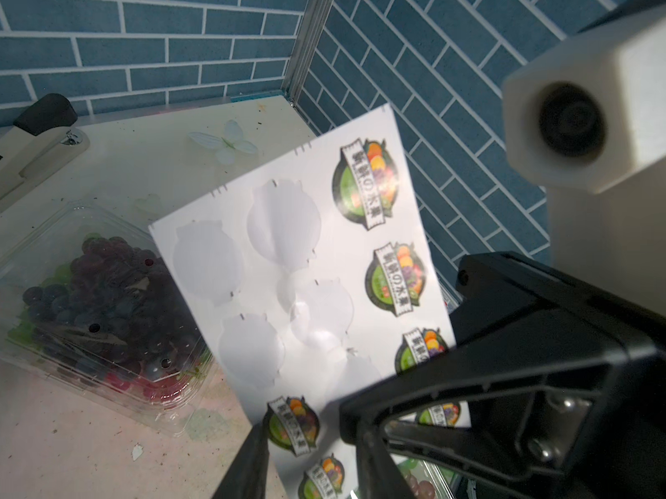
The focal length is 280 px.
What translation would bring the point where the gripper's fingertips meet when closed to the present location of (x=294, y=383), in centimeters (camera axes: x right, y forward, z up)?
(-0.6, 0.2, 1.3)

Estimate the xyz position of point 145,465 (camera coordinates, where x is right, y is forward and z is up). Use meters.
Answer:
(-0.183, 0.248, -0.197)

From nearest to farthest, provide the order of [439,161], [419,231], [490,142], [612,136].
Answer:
1. [612,136]
2. [419,231]
3. [490,142]
4. [439,161]

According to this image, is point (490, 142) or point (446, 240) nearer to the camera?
point (490, 142)

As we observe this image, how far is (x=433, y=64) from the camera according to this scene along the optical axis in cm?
51.2

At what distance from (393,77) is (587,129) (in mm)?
565

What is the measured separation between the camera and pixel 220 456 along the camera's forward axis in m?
0.28

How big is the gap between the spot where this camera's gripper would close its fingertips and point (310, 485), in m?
0.03

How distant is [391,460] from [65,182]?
46.5 centimetres

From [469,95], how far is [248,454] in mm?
568

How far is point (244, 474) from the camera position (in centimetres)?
6.3

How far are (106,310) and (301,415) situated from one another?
0.745ft

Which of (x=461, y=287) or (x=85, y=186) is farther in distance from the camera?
(x=85, y=186)

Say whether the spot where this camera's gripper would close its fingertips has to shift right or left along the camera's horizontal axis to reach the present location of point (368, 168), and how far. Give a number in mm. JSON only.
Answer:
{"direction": "right", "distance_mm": 17}

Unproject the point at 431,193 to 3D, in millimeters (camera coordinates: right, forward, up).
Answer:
(198, 598, 104)

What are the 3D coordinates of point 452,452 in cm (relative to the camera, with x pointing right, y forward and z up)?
(4.2, 9.8, -6.7)

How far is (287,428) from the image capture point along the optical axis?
3.78 inches

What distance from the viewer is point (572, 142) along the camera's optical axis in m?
0.07

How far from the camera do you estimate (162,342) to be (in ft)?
0.77

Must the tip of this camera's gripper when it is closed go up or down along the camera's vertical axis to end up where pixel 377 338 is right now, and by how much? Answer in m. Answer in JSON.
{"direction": "up", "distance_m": 0.028}

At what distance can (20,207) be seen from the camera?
0.984ft

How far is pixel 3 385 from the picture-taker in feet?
0.74

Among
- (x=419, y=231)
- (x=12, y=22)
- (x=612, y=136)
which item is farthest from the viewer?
(x=12, y=22)

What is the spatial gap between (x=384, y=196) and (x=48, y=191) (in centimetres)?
44.0

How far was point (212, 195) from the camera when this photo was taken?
80mm

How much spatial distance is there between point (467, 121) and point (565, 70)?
0.50m
